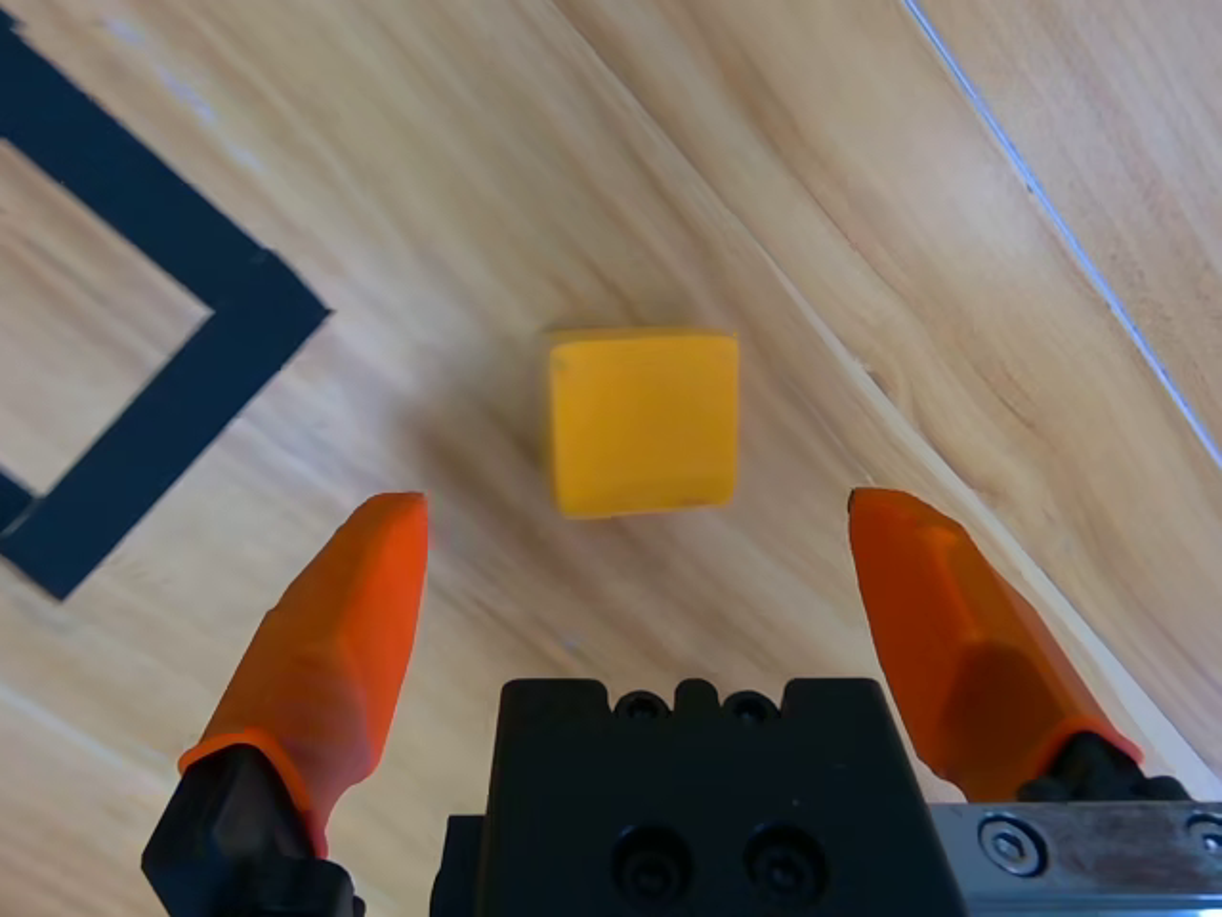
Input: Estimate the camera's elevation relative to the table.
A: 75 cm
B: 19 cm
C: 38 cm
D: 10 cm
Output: B
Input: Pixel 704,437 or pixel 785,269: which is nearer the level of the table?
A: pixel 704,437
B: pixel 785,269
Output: B
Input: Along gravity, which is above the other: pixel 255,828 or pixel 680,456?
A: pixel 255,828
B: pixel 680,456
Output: A
